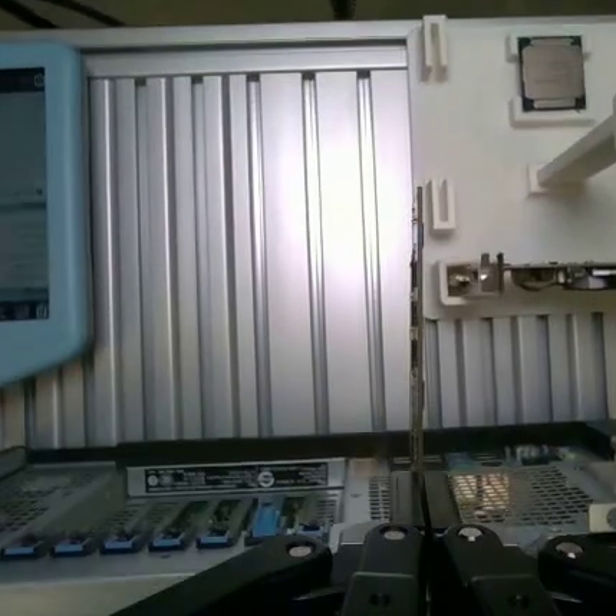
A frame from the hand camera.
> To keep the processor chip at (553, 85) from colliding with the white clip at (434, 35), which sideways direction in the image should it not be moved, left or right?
left
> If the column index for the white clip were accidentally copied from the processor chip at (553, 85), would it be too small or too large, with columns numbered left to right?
too large
